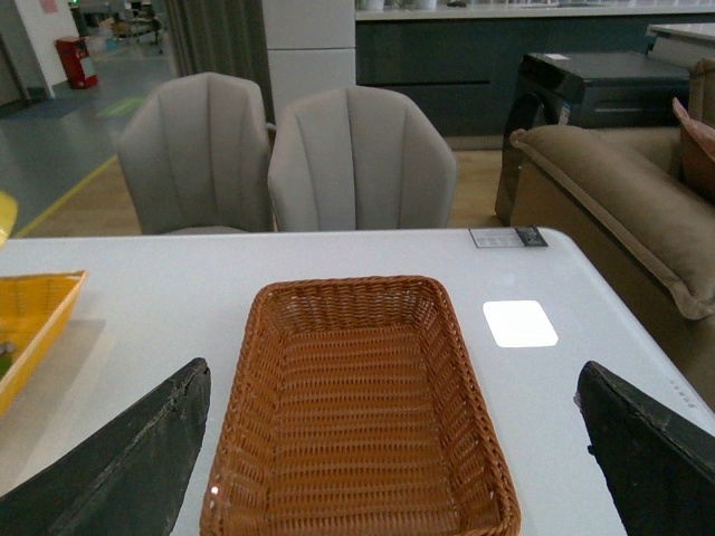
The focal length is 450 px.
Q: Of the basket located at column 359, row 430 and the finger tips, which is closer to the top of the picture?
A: the finger tips
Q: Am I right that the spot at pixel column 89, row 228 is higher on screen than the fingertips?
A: yes
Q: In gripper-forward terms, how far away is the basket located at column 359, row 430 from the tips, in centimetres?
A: 23.9 centimetres
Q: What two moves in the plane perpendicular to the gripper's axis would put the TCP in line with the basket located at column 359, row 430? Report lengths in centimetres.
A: left by 0.7 centimetres / down by 30.0 centimetres
